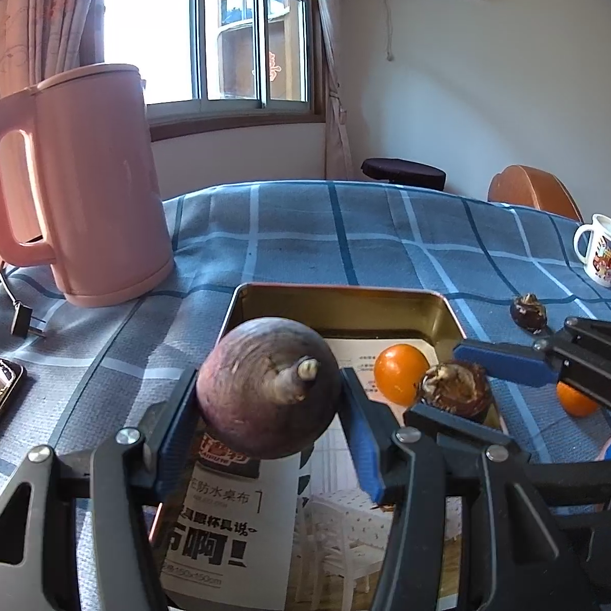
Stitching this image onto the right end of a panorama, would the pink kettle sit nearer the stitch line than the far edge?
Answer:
yes
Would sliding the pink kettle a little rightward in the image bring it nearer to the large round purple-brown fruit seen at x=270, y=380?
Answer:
yes
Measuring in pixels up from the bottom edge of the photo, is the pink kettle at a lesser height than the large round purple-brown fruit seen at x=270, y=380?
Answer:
no
